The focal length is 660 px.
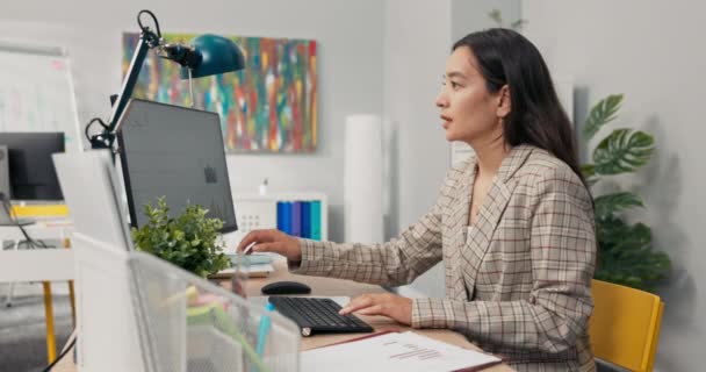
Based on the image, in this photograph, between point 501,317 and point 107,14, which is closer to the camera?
point 501,317

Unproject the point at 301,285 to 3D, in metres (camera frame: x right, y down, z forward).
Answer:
(-0.11, 0.21, 1.42)

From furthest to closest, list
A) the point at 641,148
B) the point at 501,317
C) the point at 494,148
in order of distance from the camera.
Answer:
the point at 641,148, the point at 494,148, the point at 501,317

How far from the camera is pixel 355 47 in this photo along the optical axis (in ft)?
16.1

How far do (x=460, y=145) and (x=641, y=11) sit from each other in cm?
106

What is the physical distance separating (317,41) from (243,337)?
4531 mm

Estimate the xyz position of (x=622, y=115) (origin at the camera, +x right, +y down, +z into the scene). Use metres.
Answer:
(1.12, -0.29, 2.74)

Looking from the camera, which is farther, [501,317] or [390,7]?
[390,7]

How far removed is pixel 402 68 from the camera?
4555 mm

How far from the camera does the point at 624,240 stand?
2463mm

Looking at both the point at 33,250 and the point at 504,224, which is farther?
the point at 33,250

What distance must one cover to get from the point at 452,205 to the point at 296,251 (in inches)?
14.2

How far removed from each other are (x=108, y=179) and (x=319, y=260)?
103cm

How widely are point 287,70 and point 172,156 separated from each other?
3396 millimetres

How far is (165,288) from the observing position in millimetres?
467

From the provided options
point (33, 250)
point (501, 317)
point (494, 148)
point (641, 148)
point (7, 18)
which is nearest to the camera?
point (501, 317)

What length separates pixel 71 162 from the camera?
0.53 metres

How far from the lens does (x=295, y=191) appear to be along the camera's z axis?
483cm

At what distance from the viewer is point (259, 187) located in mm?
4734

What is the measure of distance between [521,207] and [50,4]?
13.7ft

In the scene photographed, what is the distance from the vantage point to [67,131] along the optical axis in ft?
14.5

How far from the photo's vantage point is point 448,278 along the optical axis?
1.40 metres

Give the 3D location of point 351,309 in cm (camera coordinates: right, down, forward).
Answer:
(0, 20, 108)
